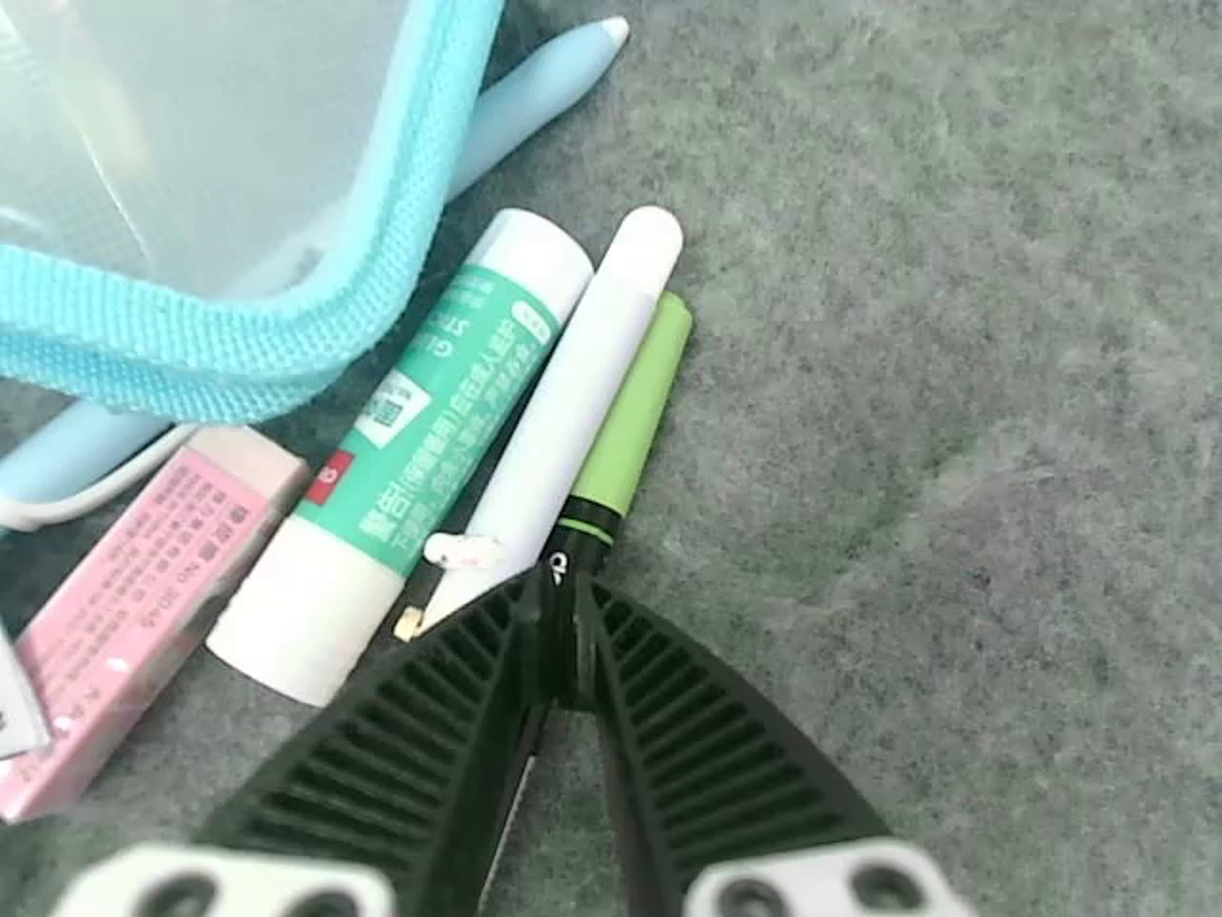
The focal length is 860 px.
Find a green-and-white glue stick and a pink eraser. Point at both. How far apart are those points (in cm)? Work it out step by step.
Green-and-white glue stick: at (430, 461), depth ≈ 13.7 cm
Pink eraser: at (134, 612), depth ≈ 12.2 cm
Gap across the image ≈ 4.3 cm
Depth gap = 13.7 − 12.2 = 1.5 cm
Distance = √(gap across the image² + depth gap²) = √(4.3² + 1.5²) = 4.6 cm
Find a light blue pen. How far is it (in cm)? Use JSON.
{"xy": [545, 79], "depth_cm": 16.1}
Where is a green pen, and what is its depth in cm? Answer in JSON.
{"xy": [640, 402], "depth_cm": 15.0}
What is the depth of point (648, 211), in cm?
15.6
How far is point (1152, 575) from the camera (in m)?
0.173
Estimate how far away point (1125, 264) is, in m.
0.186
